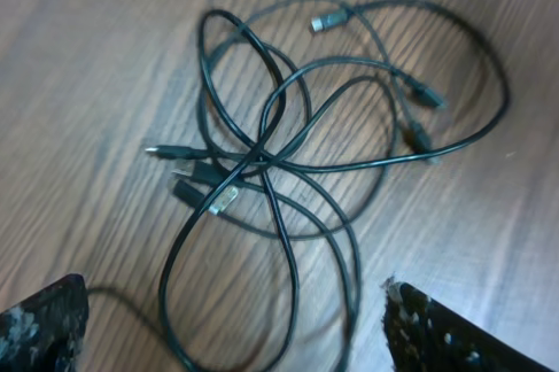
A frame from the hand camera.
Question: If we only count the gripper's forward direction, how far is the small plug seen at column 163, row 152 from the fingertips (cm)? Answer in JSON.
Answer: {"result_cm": 16.5}

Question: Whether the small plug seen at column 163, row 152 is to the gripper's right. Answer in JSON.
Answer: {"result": false}

